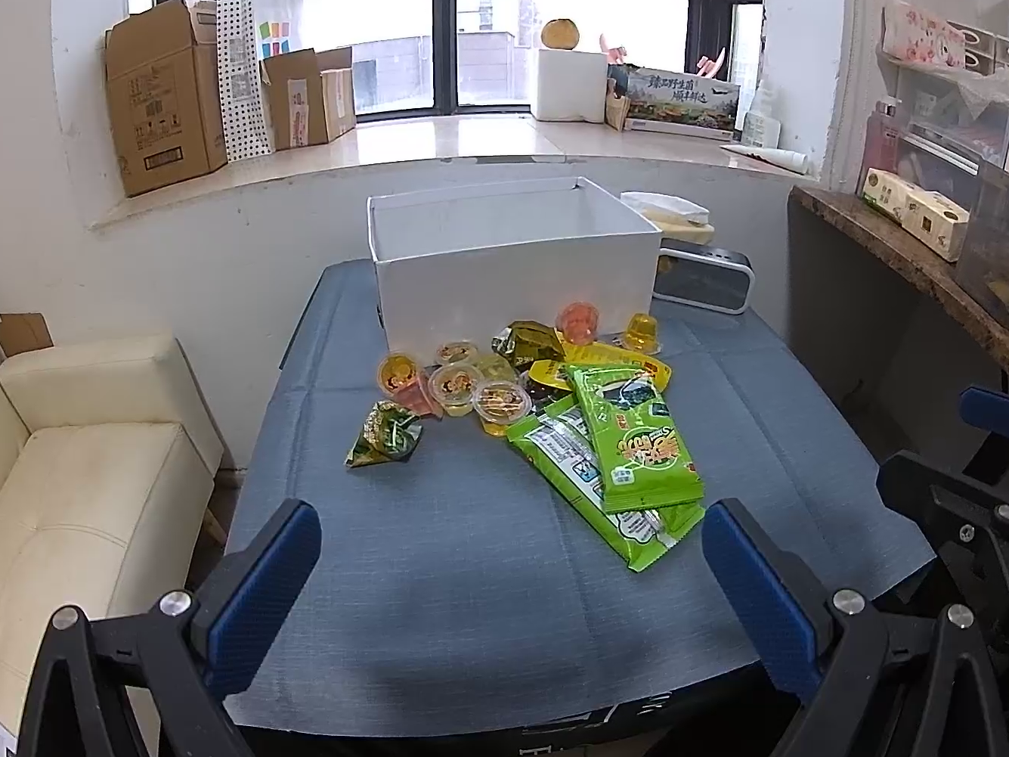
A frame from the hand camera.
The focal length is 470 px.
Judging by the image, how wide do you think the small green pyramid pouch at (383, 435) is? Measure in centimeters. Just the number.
4.3
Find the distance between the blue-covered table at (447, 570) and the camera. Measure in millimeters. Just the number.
285
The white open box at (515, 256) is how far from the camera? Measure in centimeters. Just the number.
41.0
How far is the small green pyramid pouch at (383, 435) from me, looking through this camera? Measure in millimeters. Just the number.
344
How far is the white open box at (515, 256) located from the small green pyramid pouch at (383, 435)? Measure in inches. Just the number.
7.6
